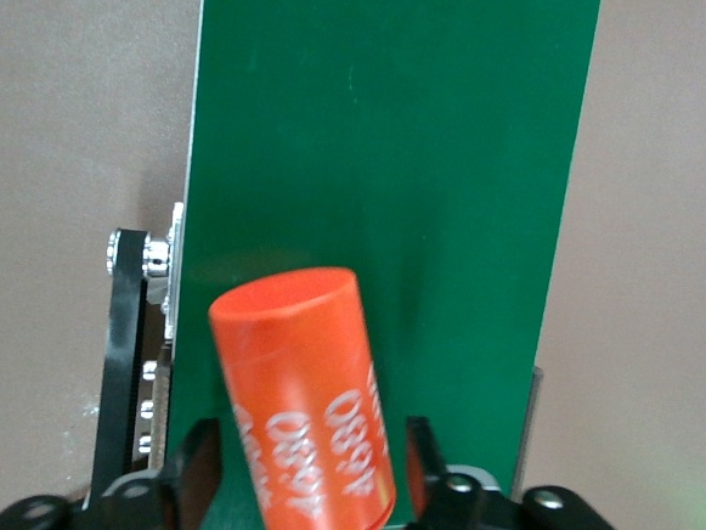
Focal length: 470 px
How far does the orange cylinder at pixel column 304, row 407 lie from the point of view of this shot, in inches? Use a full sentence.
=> In camera coordinates, the orange cylinder at pixel column 304, row 407 has a depth of 5.0 inches.
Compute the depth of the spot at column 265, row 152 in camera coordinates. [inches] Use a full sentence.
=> The range from the camera to the spot at column 265, row 152 is 6.3 inches.
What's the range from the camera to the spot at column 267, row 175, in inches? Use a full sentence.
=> The distance from the camera to the spot at column 267, row 175 is 6.3 inches.
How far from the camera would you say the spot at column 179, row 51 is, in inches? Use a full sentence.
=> Relative to the camera, the spot at column 179, row 51 sits at a depth of 8.2 inches.
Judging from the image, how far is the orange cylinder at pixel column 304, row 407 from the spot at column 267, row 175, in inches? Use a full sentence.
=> The segment joining the orange cylinder at pixel column 304, row 407 and the spot at column 267, row 175 has a length of 3.1 inches.
